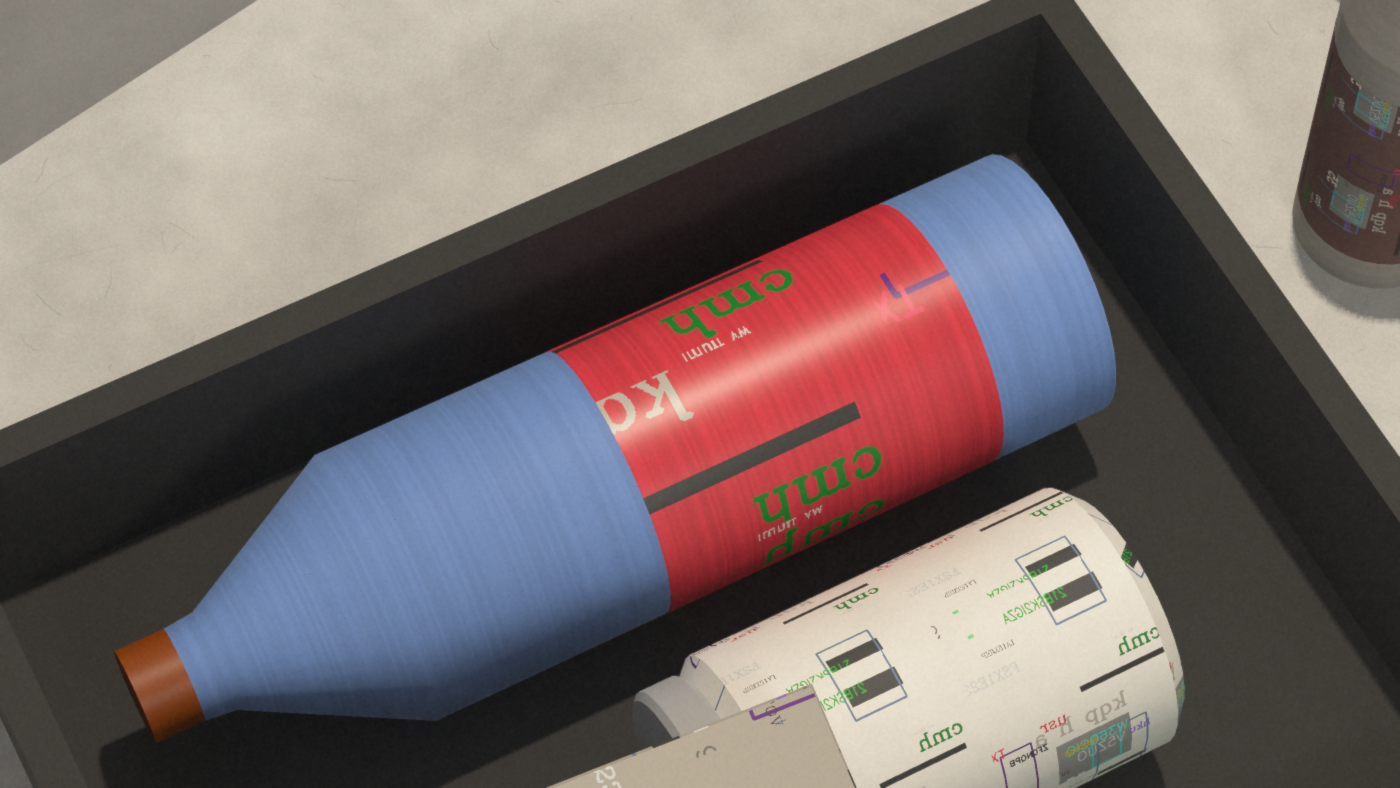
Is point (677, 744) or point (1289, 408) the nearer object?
point (677, 744)

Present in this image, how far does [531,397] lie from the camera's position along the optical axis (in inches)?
42.61

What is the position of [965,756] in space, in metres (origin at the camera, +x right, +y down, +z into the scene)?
(0.076, 0.103, 1.038)

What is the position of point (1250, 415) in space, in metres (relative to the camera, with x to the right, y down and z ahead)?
(0.173, 0.007, 1.146)

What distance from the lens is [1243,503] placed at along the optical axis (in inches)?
45.60

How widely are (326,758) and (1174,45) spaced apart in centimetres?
38.7

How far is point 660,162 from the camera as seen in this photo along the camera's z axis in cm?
114.0

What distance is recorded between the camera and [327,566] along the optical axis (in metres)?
1.060

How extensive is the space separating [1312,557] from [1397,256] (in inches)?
4.28

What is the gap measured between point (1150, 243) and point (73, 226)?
359 mm

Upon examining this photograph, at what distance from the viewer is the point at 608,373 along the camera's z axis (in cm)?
108.4

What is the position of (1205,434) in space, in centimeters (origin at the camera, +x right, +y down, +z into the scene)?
(16.3, 1.3, 117.1)

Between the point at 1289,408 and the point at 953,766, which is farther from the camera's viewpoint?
the point at 1289,408

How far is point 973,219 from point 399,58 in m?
0.244

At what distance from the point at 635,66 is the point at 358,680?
0.919 feet

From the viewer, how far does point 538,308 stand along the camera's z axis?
1.164 metres

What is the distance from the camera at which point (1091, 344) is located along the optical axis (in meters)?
1.111

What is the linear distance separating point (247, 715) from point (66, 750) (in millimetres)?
94

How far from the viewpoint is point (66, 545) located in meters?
1.141

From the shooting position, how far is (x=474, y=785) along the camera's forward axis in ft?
3.646

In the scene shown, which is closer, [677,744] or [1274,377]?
[677,744]
